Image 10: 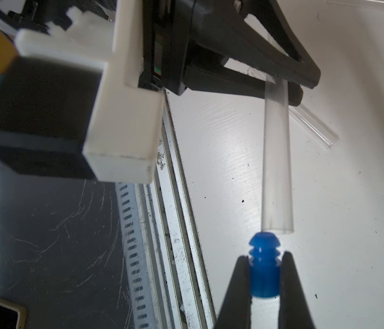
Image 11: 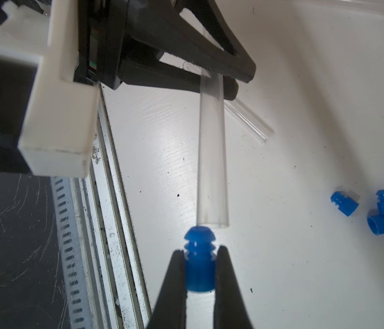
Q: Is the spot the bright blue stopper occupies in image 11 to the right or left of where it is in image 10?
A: left
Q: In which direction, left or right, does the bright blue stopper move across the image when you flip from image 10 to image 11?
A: left
